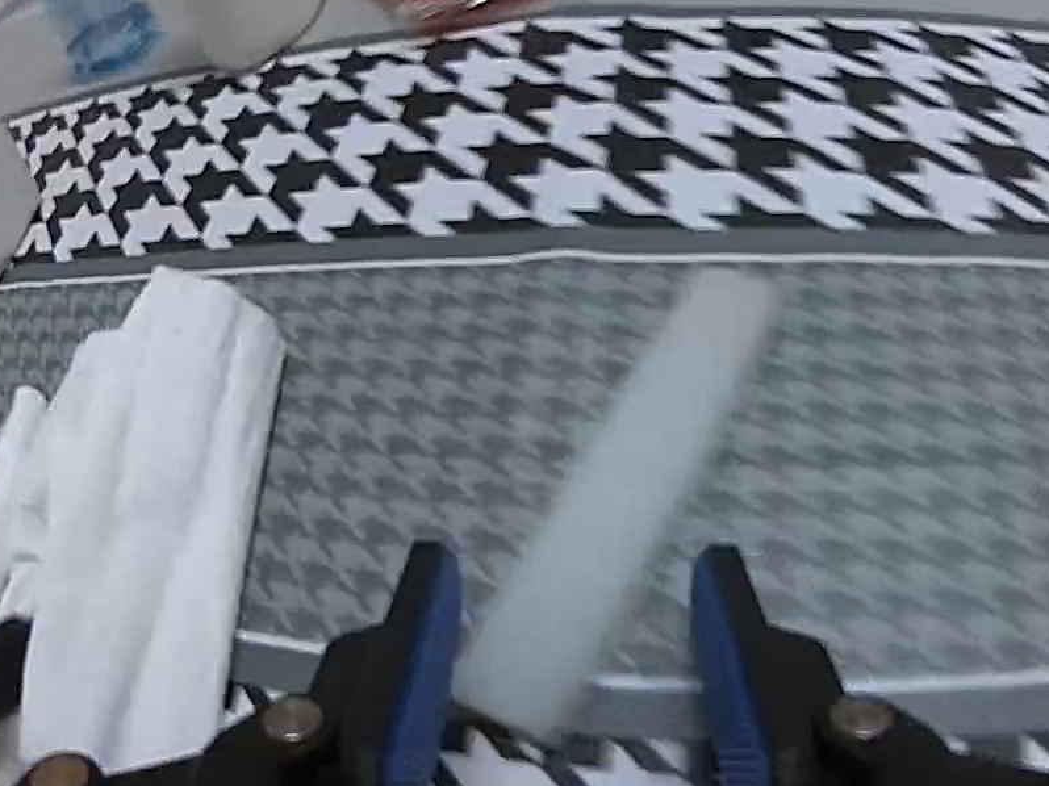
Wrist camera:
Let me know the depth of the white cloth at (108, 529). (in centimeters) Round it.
Approximately 14 cm
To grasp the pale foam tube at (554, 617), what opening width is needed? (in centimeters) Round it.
Approximately 2 cm
